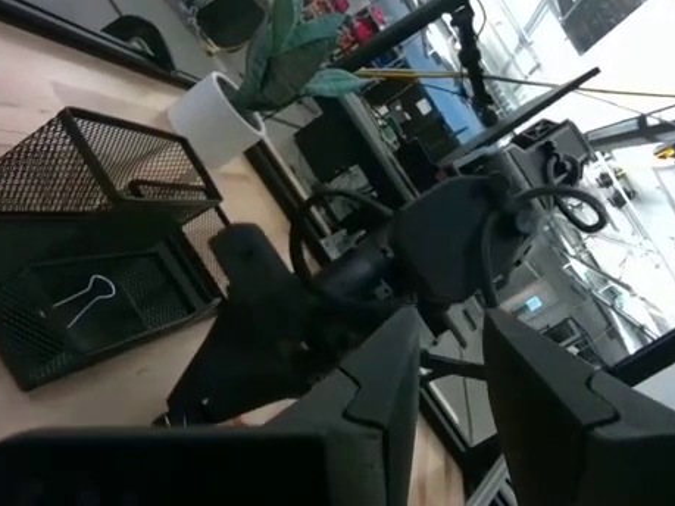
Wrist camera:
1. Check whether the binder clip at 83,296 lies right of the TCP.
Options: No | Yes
No
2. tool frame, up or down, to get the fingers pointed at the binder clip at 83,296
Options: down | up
down
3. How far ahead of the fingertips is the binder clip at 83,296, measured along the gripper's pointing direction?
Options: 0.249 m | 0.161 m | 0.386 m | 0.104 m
0.161 m
